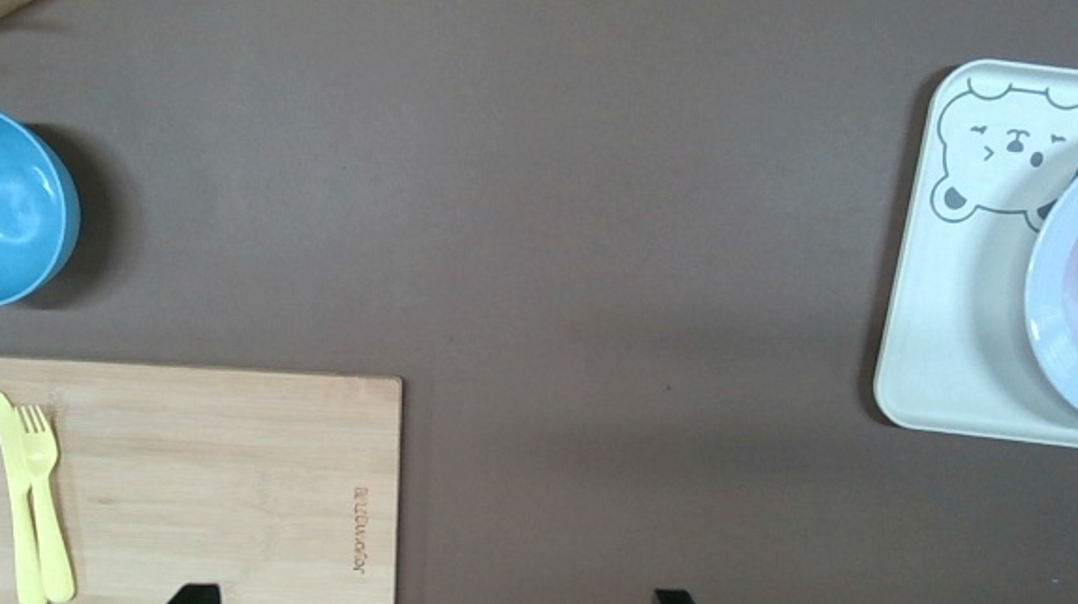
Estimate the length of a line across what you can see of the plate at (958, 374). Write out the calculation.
Physical span ~ 27.5 cm
Edges: (976, 60), (976, 436)
Span in pixels = 436 - 60 = 376 px
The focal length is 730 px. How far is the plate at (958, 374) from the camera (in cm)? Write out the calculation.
Depth = focal length * physical span / span in pixels = 730 * 27.5 / 376 = 53.4 cm
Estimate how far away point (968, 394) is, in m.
0.55
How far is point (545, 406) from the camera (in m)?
0.56
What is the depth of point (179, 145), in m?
0.53
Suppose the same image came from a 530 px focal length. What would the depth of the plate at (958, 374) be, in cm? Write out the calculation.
Depth = focal length * physical span / span in pixels = 530 * 27.5 / 376 = 38.8 cm
